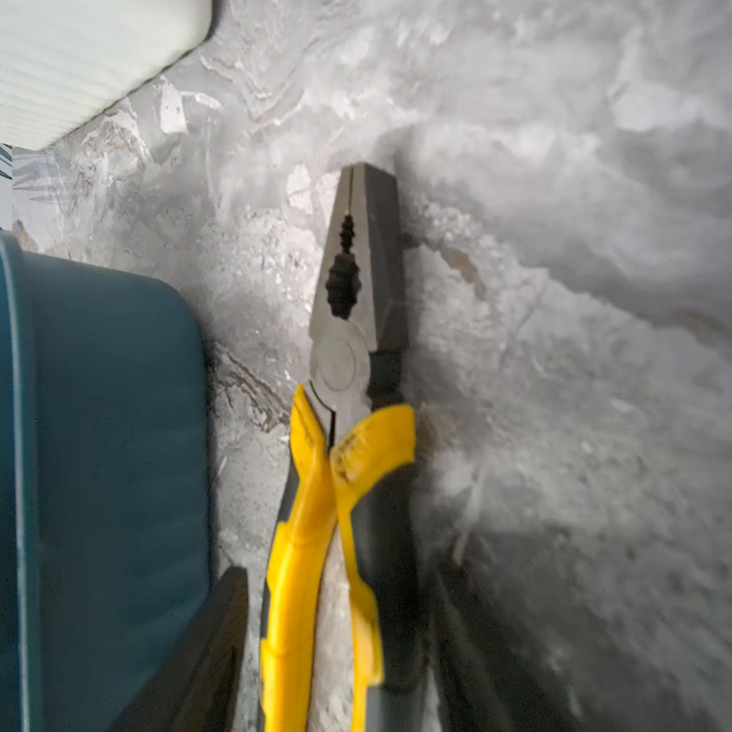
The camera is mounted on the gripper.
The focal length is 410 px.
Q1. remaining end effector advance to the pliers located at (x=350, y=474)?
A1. 0.9 centimetres

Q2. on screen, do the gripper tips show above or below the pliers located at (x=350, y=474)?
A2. below

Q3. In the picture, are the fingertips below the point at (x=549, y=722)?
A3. no

